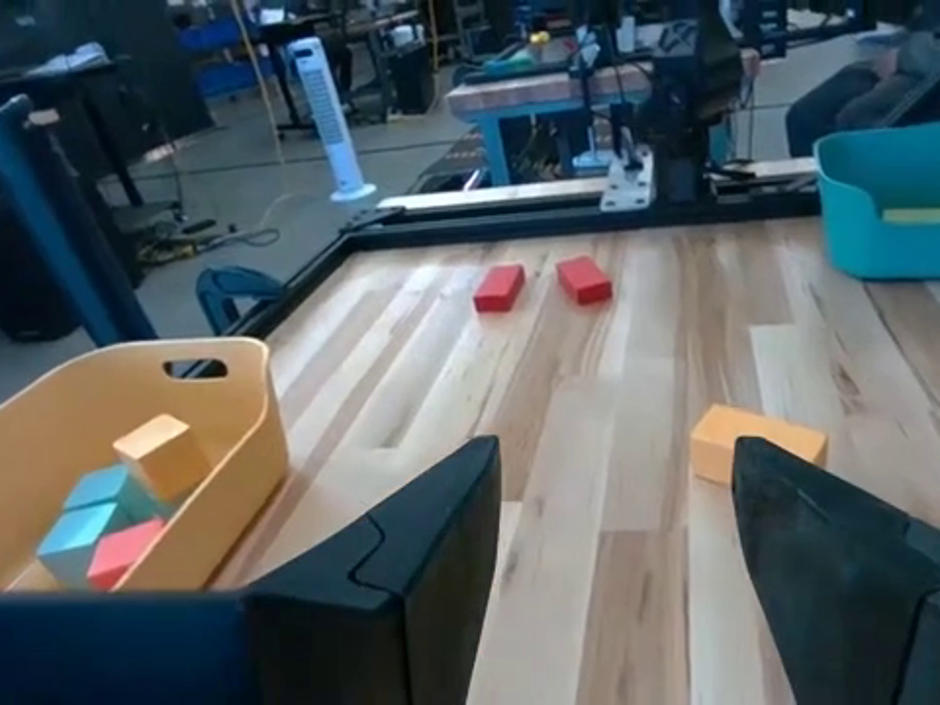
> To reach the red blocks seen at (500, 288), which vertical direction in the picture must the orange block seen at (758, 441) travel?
Up
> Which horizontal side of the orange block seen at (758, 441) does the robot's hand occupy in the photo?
Left
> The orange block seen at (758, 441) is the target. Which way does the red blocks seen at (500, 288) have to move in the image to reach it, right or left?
Right
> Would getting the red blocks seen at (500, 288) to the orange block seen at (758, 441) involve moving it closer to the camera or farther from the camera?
Closer
